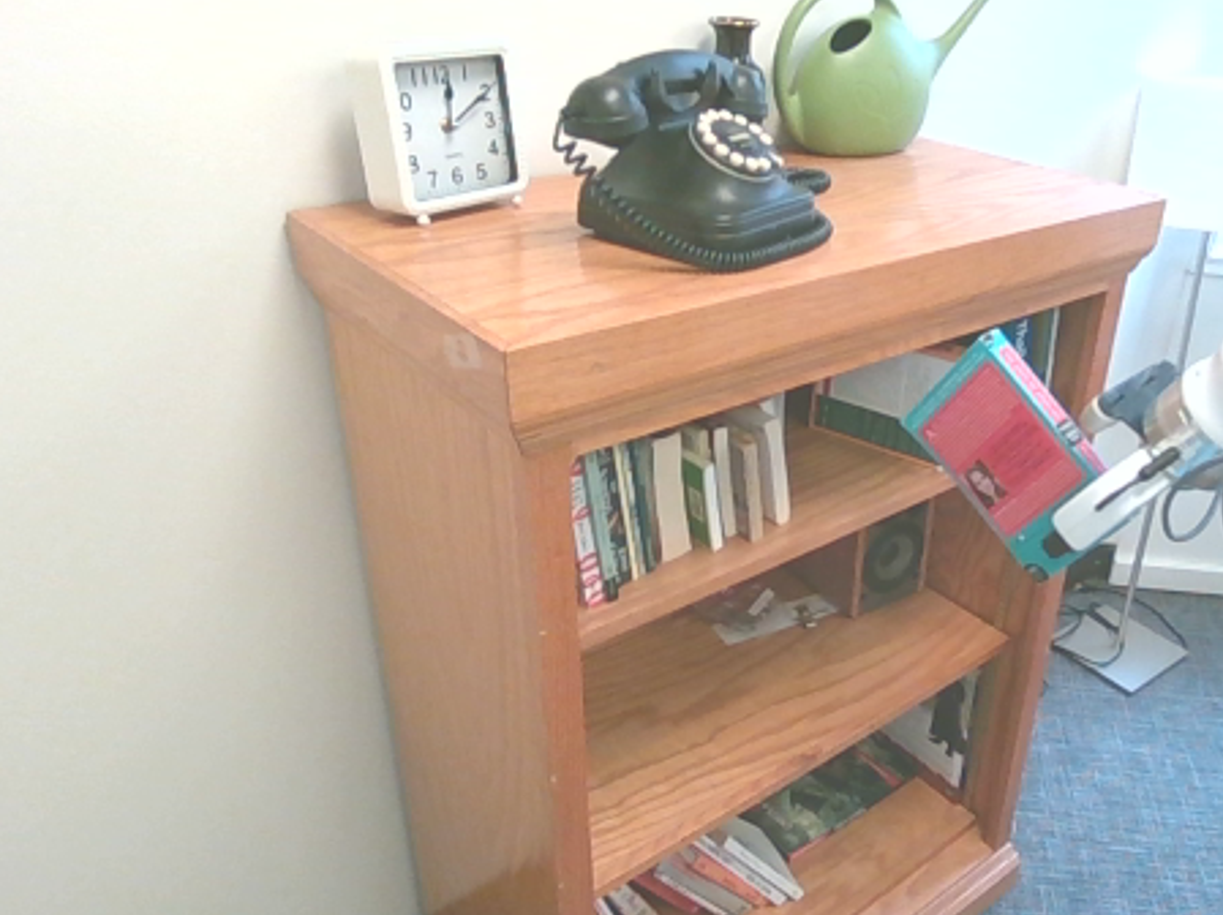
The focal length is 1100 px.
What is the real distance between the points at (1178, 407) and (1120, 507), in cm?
8.5
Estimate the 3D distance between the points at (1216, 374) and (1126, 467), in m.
0.092
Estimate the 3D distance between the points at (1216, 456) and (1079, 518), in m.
0.106
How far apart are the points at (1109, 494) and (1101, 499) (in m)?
0.009
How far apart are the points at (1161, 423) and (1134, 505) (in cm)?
6.7
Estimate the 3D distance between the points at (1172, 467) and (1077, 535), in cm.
8.6
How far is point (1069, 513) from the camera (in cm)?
83.8
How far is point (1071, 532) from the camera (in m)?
0.842
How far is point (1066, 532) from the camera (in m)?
0.846
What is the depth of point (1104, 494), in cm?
81.4
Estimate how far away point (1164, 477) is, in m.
0.828
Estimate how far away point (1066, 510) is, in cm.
84.0
